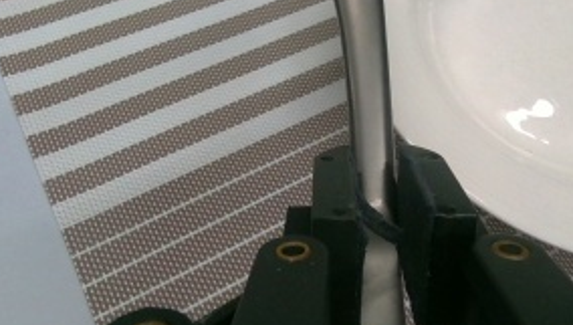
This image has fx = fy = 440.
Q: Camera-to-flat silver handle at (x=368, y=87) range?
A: ~10.0 centimeters.
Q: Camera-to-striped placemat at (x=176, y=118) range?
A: ~19.7 centimeters.
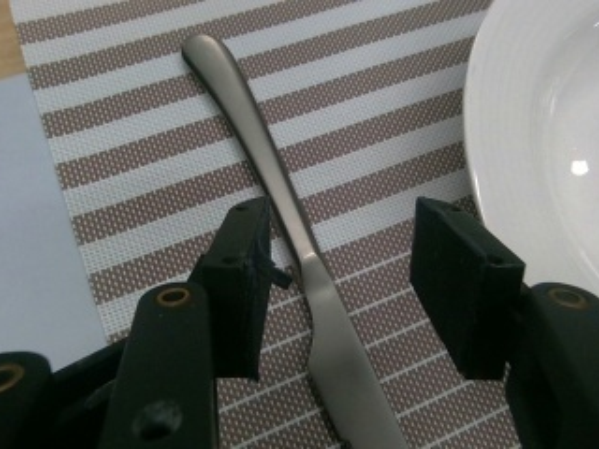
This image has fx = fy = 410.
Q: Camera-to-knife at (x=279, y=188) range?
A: ~16.0 centimeters.
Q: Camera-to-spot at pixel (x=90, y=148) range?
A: ~16.0 centimeters.
